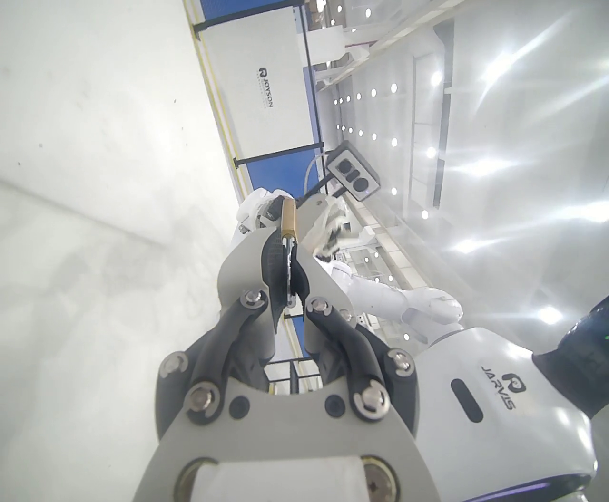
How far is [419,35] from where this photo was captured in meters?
4.033

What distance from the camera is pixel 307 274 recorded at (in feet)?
0.354

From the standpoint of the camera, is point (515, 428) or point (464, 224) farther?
point (464, 224)

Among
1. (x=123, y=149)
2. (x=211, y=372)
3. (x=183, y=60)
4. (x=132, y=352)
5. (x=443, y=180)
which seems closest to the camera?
(x=211, y=372)

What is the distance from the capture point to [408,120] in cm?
498.9

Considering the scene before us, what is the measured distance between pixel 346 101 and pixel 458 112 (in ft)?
11.074

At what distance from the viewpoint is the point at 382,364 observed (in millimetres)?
75

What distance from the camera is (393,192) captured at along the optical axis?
6.179 meters

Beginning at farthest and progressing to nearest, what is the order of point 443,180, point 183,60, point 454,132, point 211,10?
point 443,180, point 454,132, point 211,10, point 183,60

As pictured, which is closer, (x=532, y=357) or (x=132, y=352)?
(x=132, y=352)

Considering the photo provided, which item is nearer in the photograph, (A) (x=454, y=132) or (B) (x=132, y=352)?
(B) (x=132, y=352)

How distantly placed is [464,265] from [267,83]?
15.927ft

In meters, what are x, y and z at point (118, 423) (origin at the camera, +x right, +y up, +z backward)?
(-0.163, -0.159, -0.193)

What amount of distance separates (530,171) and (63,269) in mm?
4716

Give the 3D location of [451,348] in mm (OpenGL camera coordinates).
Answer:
(306, -193, -435)

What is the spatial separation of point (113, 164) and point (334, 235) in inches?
9.61

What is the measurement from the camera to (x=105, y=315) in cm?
20.2

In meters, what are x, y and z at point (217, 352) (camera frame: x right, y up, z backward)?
(-0.025, -0.032, -0.071)

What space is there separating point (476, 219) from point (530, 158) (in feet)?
4.332

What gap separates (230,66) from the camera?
2.482 metres

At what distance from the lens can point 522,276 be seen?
3.541 metres

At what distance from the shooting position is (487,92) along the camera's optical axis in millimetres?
3246

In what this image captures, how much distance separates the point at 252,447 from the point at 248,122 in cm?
328.6
